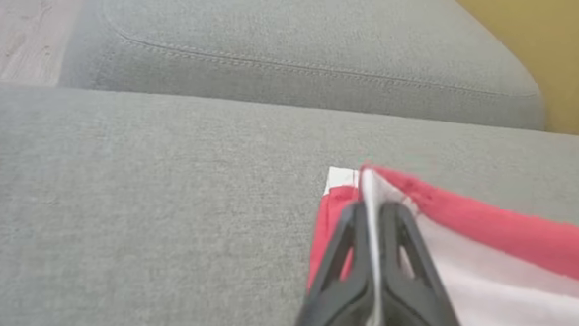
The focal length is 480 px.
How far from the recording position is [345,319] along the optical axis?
0.241ft

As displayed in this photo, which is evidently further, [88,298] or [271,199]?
[271,199]

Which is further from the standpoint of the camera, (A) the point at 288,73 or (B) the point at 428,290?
(A) the point at 288,73

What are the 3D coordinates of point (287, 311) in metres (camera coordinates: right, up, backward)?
(-0.001, -0.057, -0.187)

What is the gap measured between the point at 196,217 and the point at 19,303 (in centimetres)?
7.3

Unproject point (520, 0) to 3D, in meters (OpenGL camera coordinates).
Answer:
(0.361, 0.258, -0.715)

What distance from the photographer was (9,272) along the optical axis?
0.19 m

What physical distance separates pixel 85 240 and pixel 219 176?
7.1 cm

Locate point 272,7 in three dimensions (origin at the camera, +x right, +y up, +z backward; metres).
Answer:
(-0.017, 0.166, -0.530)

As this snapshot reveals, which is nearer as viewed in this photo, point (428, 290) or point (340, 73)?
point (428, 290)

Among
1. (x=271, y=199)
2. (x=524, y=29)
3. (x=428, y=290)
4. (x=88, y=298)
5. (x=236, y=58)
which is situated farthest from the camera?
(x=524, y=29)

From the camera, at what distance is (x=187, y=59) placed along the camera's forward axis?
467 mm

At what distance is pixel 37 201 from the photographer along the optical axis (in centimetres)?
21.9

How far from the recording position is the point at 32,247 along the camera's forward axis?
0.20 metres

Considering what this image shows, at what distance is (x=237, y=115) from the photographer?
31.6cm

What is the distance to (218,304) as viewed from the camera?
0.19 meters

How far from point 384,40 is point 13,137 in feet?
1.30

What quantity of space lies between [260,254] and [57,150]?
11.5 centimetres

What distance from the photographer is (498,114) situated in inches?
21.98

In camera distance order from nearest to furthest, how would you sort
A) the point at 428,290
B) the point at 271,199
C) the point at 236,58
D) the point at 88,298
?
the point at 428,290, the point at 88,298, the point at 271,199, the point at 236,58

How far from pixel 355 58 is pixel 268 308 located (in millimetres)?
373

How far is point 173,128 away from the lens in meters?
0.29

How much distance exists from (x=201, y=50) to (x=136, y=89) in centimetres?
6.7
